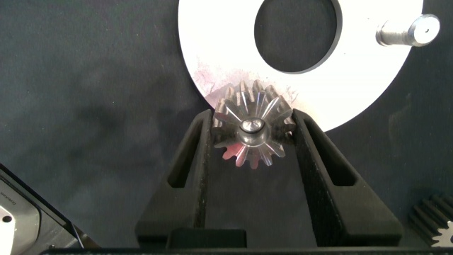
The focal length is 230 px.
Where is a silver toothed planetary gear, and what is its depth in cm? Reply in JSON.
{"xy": [253, 124], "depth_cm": 11.4}
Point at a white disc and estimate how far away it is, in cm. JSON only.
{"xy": [333, 91], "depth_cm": 14.6}
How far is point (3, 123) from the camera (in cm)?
16.3
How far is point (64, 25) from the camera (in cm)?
13.7
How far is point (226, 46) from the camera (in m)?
0.14
